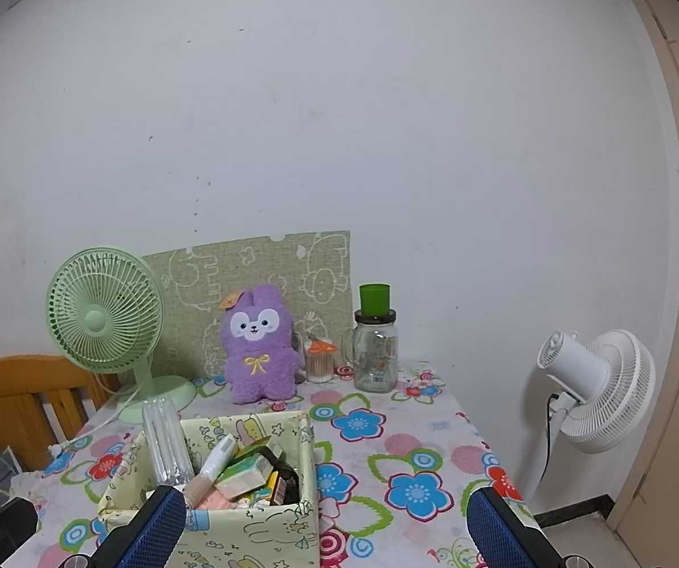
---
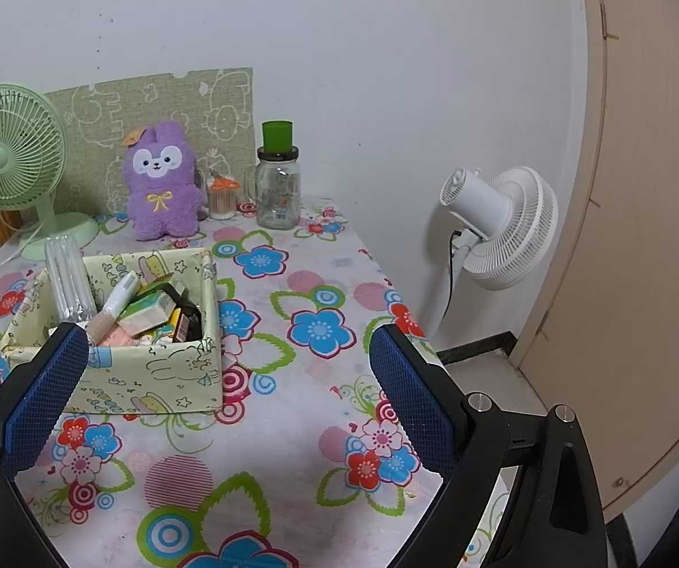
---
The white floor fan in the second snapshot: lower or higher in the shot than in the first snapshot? higher
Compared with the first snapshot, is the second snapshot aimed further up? no
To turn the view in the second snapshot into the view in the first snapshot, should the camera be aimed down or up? up
